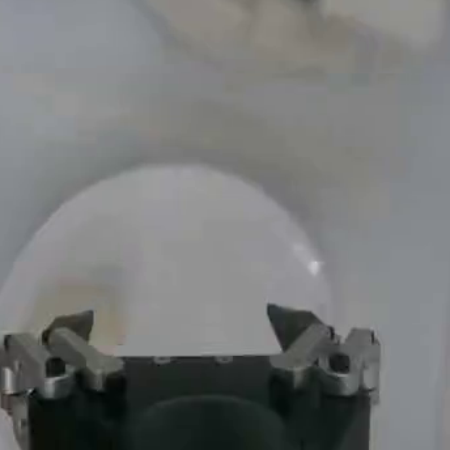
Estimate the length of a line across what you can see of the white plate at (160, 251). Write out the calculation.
Physical size ≈ 27.2 cm
Edge pixels: (16, 260), (319, 260)
Size in the image = 319 - 16 = 303 px
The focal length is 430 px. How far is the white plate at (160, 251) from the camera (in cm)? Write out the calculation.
Distance from the camera = focal length × physical size / size in the image = 430 × 27.2 / 303 = 38.6 cm
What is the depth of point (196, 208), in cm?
38.2
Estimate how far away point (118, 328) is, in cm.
36.8
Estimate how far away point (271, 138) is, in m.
0.419
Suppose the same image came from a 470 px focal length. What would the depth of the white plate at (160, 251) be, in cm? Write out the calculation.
Distance from the camera = focal length × physical size / size in the image = 470 × 27.2 / 303 = 42.2 cm
